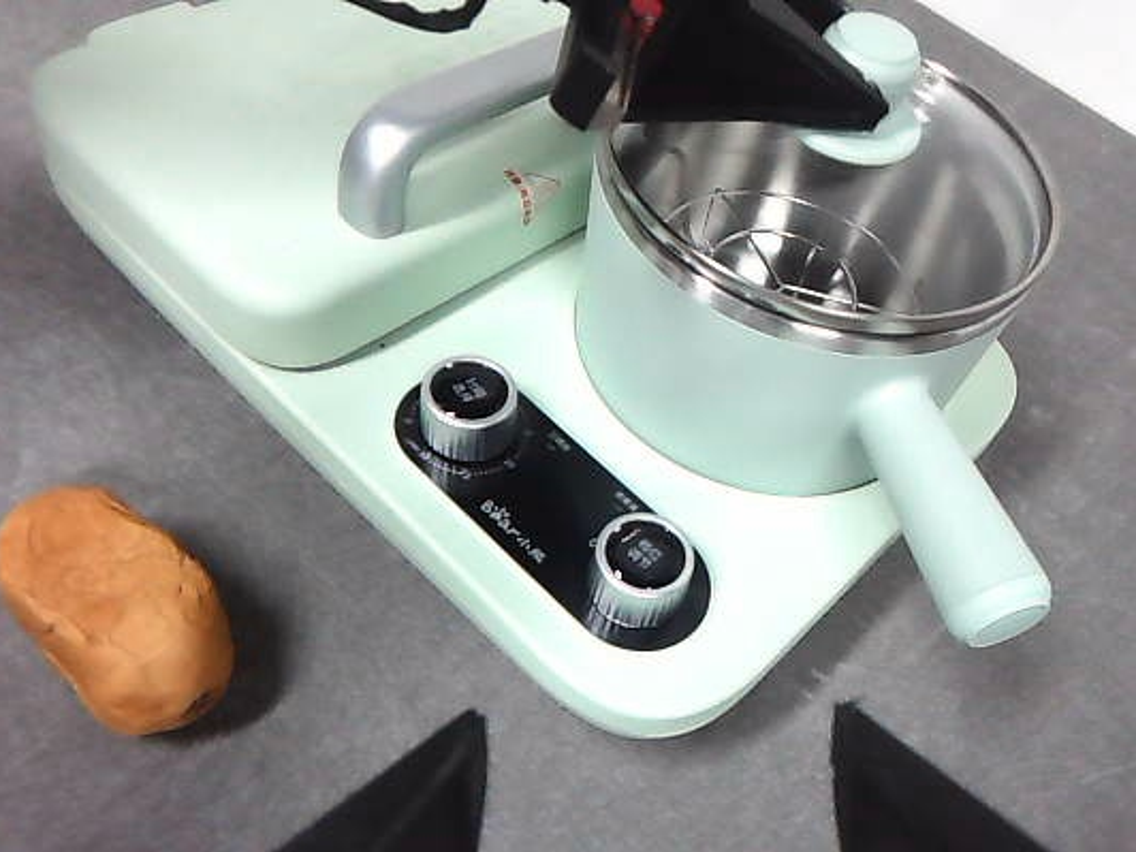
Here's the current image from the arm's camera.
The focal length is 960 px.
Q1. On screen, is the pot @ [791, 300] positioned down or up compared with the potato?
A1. up

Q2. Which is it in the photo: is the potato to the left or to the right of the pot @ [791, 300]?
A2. left

